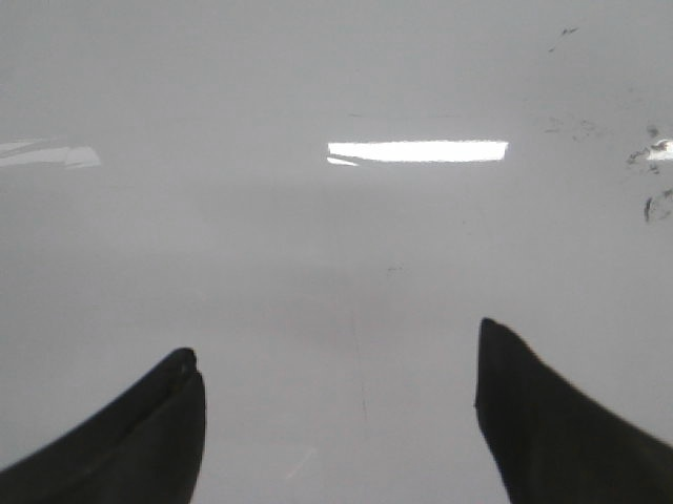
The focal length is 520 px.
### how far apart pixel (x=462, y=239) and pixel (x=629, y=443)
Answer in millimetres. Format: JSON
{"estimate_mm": 264}

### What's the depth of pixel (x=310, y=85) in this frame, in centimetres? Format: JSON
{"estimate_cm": 33.0}

